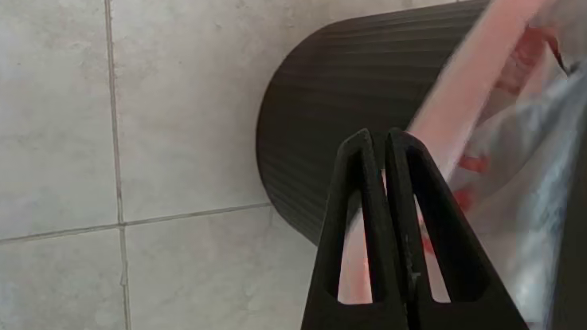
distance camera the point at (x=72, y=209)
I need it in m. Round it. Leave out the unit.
0.37

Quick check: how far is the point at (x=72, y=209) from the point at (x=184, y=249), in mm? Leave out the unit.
85

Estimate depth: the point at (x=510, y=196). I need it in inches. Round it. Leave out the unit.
6

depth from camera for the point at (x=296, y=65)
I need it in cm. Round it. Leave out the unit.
38

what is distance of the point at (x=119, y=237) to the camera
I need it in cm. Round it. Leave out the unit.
38

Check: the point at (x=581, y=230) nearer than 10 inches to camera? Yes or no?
yes

